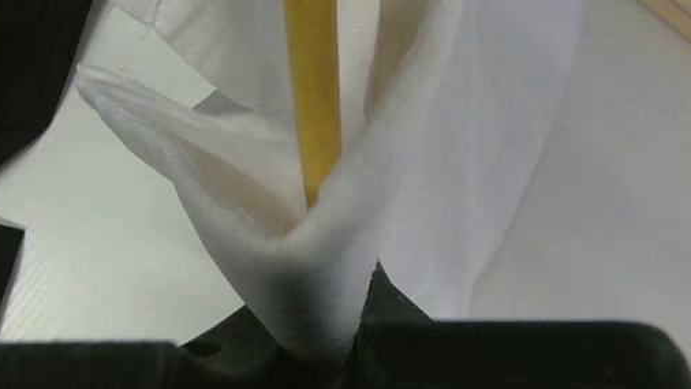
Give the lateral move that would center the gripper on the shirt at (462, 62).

Right 8.0 cm.

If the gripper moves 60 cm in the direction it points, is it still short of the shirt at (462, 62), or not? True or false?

False.

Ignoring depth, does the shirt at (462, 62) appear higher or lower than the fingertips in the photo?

Higher.

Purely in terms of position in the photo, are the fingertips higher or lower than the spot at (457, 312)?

Higher.

